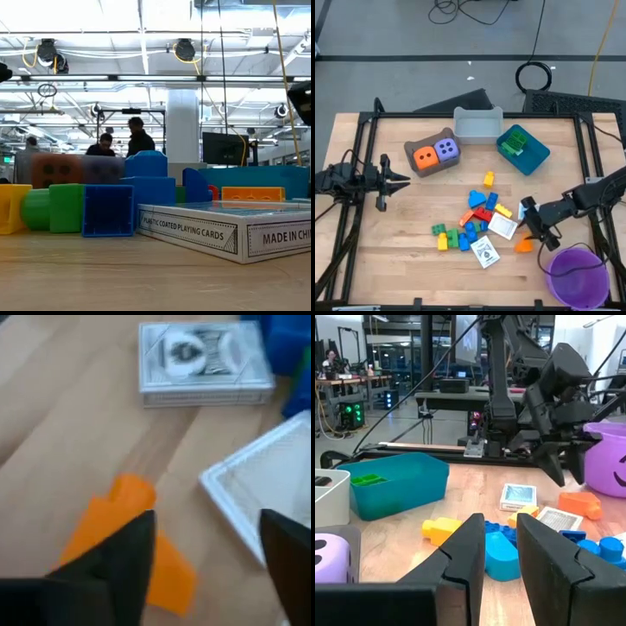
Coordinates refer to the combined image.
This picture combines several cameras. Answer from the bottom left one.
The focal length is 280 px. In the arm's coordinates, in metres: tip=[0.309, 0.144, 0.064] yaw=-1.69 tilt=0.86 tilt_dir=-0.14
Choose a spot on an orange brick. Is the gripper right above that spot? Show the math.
Orange brick: at (102, 523)
Spot straight below the gripper: (195, 557)
Offset right in the image ≈ -0.048 m
Offset up in the image ≈ 0.009 m
Image right, in the arm's axes = (cos(yaw), sin(yaw)) = (cos(-1.69), sin(-1.69)) = (-0.119, -0.993)
Image up, in the arm's axes = (-sin(yaw), cos(yaw)) = (0.993, -0.119)
Move = offset right * image right + offset up * image up = -0.048 * (-0.119, -0.993) + 0.009 * (0.993, -0.119) = (0.015, 0.047) m
Target = tip + move = (0.309, 0.144) + (0.015, 0.047) = (0.324, 0.191) m
Distance to move = sqrt(0.015^2 + 0.047^2) = 0.049 m
Lined up (within 0.02 m)? 0.049 >= 0.02, so no
